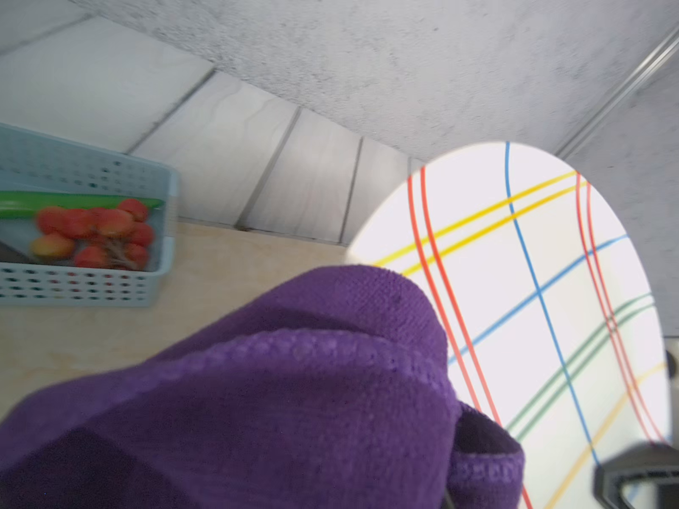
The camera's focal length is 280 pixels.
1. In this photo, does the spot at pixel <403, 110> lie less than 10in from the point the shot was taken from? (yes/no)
No.
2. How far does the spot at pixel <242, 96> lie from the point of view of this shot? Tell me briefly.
Somewhere near 17.7in.
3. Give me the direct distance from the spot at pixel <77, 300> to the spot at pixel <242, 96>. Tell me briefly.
About 12.8in apart.
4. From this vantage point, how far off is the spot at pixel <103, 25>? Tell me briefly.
Looks like 14.1in.
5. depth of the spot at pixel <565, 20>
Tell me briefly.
About 17.9in.
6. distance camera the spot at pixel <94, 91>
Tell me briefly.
Estimated at 15.3in.
